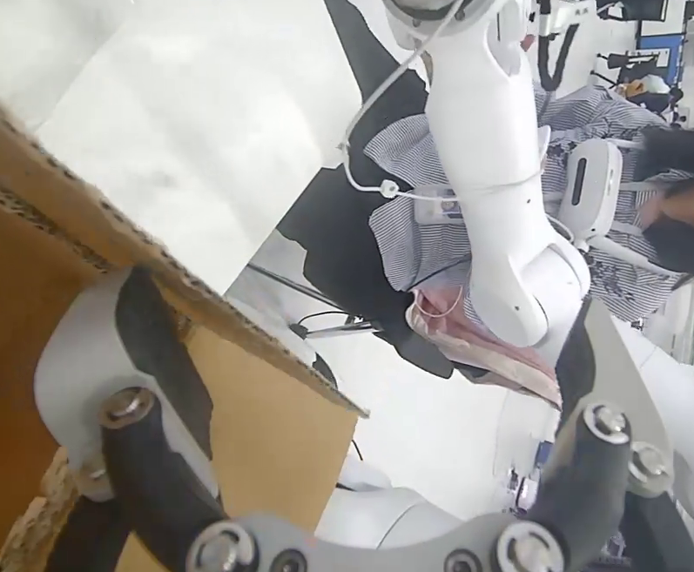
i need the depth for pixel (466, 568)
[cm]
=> About 6.1 centimetres
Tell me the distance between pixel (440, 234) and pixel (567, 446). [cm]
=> About 75.1 centimetres
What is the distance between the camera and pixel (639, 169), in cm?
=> About 63.2 centimetres
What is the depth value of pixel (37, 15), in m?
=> About 0.277 metres
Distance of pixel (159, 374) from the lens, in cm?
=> About 9.0 centimetres
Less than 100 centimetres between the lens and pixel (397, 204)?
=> Yes
